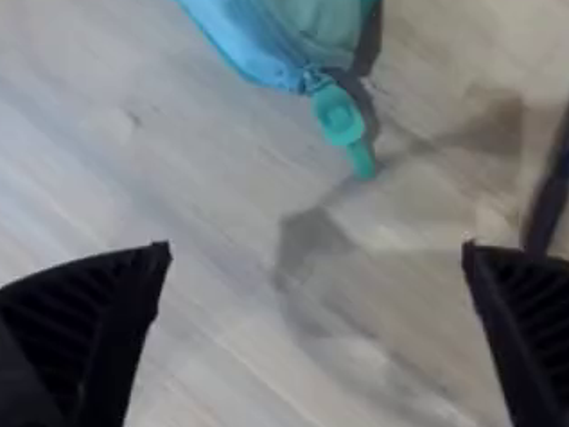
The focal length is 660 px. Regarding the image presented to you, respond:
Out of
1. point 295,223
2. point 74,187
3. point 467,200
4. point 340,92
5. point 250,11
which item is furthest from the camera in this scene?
point 74,187

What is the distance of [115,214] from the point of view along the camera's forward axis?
36.0cm

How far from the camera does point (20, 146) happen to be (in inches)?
14.57

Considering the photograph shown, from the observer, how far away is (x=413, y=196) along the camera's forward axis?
0.312m

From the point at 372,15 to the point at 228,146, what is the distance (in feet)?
0.314

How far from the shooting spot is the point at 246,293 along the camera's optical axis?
345 mm

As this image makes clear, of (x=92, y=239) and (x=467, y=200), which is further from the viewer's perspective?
(x=92, y=239)

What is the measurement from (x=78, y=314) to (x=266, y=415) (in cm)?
22.1

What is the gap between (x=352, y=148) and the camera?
0.988 feet

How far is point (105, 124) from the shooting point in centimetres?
35.3

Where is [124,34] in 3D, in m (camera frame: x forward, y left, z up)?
(0.341, 0.082, 0.093)

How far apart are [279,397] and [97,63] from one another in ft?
0.657

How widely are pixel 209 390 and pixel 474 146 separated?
0.625 feet

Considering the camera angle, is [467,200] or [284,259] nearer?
[467,200]

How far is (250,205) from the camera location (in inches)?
13.25

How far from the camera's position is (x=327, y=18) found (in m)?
0.259

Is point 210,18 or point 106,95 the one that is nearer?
point 210,18

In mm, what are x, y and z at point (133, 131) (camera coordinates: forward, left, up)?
(349, 79, 43)

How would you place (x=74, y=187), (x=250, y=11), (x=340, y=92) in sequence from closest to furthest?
(x=250, y=11), (x=340, y=92), (x=74, y=187)

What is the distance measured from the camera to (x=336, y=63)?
0.271 metres

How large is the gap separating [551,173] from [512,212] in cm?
2.5

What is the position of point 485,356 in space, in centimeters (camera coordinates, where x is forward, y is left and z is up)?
(31.4, -9.7, -6.9)

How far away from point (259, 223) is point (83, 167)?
104mm
